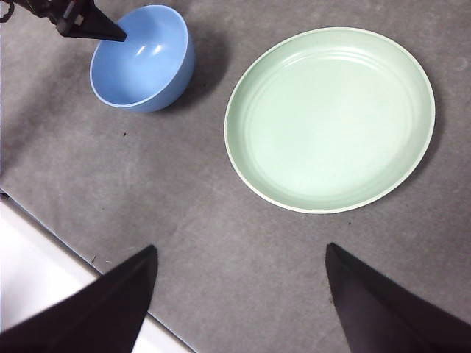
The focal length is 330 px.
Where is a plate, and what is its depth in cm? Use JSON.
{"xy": [329, 121], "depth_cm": 34.7}
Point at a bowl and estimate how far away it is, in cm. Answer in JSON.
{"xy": [140, 73], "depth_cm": 44.3}
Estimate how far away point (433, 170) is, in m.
0.306
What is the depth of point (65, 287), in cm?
39.0
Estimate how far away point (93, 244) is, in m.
0.399
